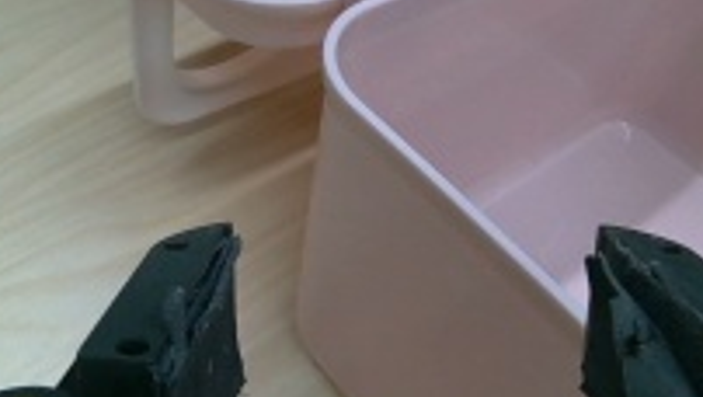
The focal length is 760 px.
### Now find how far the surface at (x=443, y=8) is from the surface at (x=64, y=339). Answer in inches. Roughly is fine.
6 inches

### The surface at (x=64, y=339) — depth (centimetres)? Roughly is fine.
26 centimetres

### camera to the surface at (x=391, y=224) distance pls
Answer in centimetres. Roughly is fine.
18 centimetres

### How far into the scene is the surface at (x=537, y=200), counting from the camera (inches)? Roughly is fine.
13 inches

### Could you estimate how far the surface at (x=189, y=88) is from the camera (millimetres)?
295 millimetres

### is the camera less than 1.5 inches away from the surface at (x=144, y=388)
Nope

